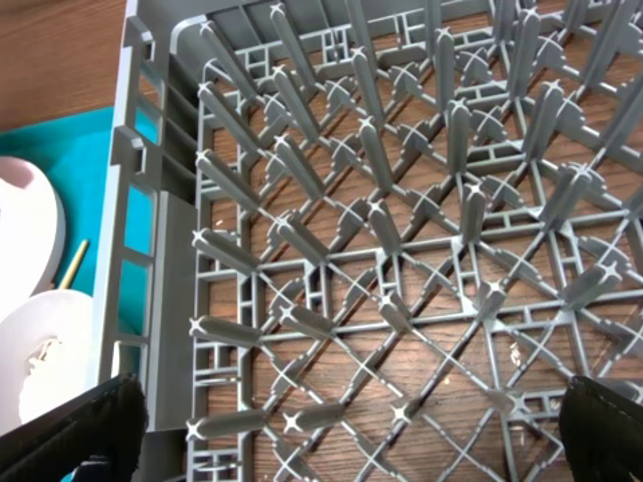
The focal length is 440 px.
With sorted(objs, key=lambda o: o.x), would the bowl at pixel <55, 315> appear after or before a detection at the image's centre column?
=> Before
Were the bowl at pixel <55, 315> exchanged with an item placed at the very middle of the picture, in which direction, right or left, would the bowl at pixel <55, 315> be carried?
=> Right
